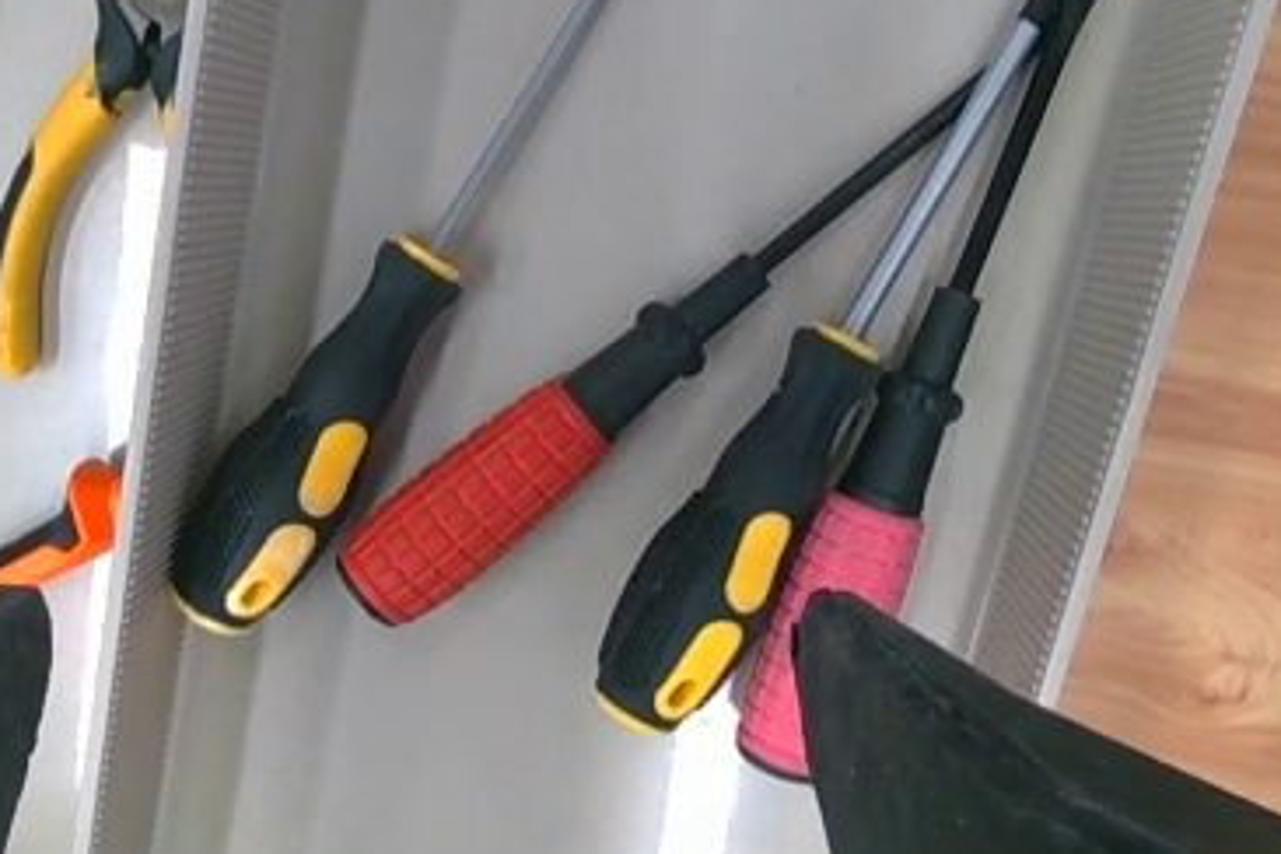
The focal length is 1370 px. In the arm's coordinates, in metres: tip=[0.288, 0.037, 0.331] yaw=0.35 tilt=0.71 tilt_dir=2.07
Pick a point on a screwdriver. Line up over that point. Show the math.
Screwdriver: pixel (264, 516)
Going straight down, the gripper lands at: (516, 456)
Gap right in the picture: about -0.047 m
Gap up in the picture: about -0.012 m
Picture right, in the arm's axes = (cos(yaw), sin(yaw)) = (cos(0.35), sin(0.35)) = (0.939, 0.343)
Picture up, in the arm's axes = (-sin(yaw), cos(yaw)) = (-0.343, 0.939)
Move = gap right * picture right + gap up * picture up = -0.047 * (0.939, 0.343) + (-0.012) * (-0.343, 0.939) = (-0.040, -0.027) m
Target = tip + move = (0.288, 0.037) + (-0.040, -0.027) = (0.248, 0.010) m
Length of the move = sqrt((-0.040)^2 + (-0.027)^2) = 0.048 m
Lined up already (within 0.02 m)? 0.048 >= 0.02, so no
